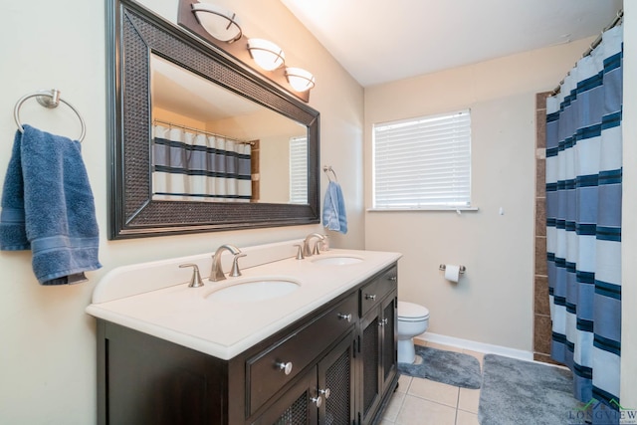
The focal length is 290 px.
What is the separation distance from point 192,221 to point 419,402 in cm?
166

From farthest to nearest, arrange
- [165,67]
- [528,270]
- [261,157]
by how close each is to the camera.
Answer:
[528,270], [261,157], [165,67]

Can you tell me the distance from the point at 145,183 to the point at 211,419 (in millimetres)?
745

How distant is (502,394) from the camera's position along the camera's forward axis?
1.76 m

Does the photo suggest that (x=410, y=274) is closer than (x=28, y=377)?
No

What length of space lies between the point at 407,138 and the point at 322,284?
193cm

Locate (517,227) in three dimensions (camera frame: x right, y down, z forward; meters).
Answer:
(1.51, 0.11, 2.19)

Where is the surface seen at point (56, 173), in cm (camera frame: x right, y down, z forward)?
(-65, -10, 71)

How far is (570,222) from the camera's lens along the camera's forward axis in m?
1.63

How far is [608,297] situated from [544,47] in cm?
183

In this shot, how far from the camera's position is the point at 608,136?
4.07 feet

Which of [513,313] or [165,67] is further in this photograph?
[513,313]

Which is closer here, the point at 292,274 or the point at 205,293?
the point at 205,293

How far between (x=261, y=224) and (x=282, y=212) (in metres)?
0.19

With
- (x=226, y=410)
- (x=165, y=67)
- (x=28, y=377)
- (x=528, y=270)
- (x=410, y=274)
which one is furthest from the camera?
(x=410, y=274)

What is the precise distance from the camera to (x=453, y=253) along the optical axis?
2.40 metres

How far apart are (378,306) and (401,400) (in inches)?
28.6

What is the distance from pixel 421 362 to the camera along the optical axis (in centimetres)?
215

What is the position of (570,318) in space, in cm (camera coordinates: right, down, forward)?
(144, 61, 165)

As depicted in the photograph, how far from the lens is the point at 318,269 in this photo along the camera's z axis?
4.42 feet

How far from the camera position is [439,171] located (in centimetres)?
244

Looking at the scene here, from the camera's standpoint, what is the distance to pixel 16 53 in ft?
2.36

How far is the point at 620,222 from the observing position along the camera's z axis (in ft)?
3.86
